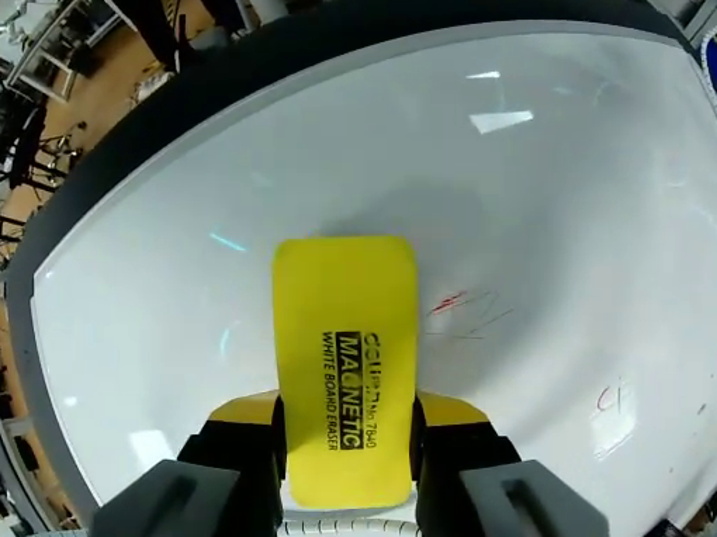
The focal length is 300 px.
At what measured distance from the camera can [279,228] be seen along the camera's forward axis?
136mm

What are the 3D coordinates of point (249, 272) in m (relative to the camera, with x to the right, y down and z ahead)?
(-0.052, 0.002, 0.136)

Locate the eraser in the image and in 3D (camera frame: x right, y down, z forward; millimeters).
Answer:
(345, 347), at (-4, 26, 96)

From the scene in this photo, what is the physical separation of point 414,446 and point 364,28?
0.221 m

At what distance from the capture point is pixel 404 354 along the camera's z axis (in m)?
0.097

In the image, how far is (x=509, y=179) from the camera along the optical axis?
0.124 meters

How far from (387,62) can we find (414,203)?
0.285 feet

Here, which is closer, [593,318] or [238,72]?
[593,318]

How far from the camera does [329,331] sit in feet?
0.315

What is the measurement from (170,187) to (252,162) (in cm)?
5.8

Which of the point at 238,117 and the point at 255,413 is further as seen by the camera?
the point at 238,117

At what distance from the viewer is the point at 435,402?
3.85 inches

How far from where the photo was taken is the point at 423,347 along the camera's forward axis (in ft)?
0.403

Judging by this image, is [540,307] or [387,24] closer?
[540,307]

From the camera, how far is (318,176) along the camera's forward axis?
0.445 ft

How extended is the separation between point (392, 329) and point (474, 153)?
3.63 inches

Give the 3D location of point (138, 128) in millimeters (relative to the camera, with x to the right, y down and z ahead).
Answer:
(-166, -107, 160)

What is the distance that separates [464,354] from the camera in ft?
0.394

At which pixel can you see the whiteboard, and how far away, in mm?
(567, 163), 120 mm
